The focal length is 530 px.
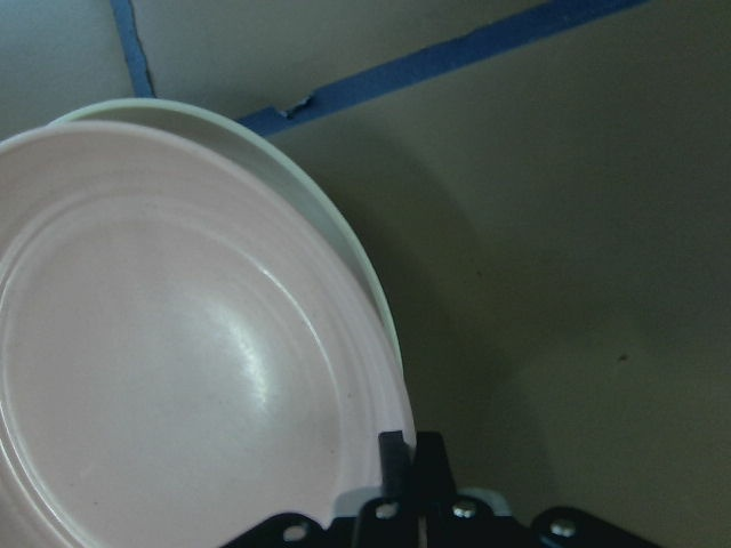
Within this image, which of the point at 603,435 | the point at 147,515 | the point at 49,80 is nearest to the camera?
the point at 603,435

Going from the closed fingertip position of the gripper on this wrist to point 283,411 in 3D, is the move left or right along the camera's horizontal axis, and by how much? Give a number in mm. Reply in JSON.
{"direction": "left", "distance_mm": 42}

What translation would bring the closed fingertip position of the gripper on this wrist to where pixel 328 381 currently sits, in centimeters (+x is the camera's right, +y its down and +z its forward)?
(-2.6, -2.2, 1.7)

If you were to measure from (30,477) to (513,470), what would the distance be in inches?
7.49

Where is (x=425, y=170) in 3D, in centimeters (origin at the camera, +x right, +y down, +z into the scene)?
(2.0, -3.6, 18.3)

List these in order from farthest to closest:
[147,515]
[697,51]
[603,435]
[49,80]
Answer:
[49,80], [147,515], [603,435], [697,51]

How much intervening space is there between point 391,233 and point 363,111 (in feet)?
0.144

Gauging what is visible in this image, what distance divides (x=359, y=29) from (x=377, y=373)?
11.8 centimetres

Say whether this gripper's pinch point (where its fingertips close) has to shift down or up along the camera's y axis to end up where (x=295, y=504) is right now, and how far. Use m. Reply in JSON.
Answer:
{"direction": "down", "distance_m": 0.023}

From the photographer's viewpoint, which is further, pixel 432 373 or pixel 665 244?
pixel 432 373

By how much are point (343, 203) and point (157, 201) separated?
64mm

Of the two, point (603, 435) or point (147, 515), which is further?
point (147, 515)

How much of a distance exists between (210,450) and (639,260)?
16.1 centimetres

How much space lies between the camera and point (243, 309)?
18.1 cm

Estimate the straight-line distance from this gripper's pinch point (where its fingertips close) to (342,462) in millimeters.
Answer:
30

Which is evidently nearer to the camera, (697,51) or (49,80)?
(697,51)

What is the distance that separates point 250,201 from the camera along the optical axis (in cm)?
16.4

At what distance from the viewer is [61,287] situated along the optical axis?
0.194 m

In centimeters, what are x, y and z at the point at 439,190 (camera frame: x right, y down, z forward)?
(2.4, -3.0, 18.2)

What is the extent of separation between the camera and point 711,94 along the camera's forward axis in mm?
153

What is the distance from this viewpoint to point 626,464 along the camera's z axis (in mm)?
176

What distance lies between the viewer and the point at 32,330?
0.658 ft

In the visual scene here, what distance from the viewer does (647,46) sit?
156mm

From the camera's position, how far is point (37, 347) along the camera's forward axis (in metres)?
0.202

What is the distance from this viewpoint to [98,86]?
223 mm

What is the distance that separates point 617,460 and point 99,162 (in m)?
0.195

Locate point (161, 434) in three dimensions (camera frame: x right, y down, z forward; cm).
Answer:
(-7.8, 5.9, 19.9)
